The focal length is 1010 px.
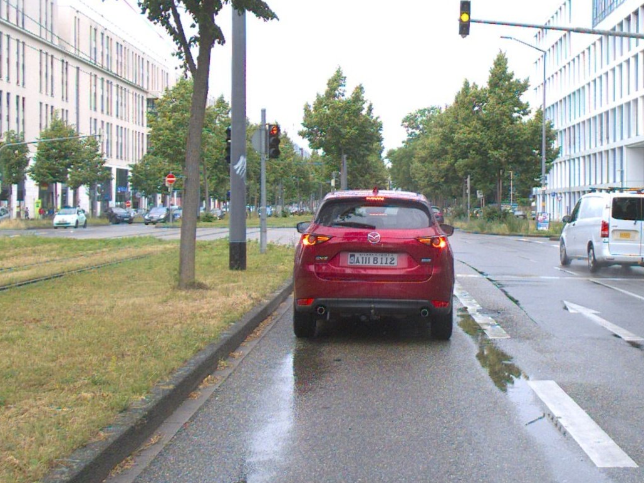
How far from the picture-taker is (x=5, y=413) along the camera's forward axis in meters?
6.91

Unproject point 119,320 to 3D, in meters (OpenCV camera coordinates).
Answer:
(-2.33, 0.87, 12.00)

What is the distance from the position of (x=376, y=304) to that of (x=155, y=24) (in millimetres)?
6004

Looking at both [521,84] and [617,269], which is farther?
[521,84]

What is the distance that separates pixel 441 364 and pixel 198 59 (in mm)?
7366

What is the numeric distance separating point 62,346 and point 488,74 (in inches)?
2458

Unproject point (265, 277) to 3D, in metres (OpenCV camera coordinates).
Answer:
(-0.99, 0.60, 18.36)

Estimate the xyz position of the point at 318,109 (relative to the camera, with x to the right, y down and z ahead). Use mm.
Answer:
(-206, -8574, 69206)

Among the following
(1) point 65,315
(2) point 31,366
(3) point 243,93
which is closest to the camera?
(2) point 31,366

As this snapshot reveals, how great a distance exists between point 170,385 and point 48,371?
1.25 metres

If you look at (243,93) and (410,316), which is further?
(243,93)

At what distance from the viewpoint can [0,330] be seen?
11443 mm

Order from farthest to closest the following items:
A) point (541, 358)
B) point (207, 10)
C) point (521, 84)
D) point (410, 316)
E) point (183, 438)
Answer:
point (521, 84) → point (207, 10) → point (410, 316) → point (541, 358) → point (183, 438)

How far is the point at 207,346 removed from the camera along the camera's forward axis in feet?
32.3

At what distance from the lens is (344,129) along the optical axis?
6942 centimetres

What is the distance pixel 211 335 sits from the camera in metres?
10.4

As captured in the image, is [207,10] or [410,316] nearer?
[410,316]

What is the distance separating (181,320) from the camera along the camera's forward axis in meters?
11.9

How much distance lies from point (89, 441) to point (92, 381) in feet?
5.80

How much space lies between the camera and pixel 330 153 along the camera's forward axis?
2797 inches

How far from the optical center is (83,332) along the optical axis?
11.0 meters

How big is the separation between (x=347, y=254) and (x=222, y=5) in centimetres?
686

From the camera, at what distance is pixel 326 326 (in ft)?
36.5
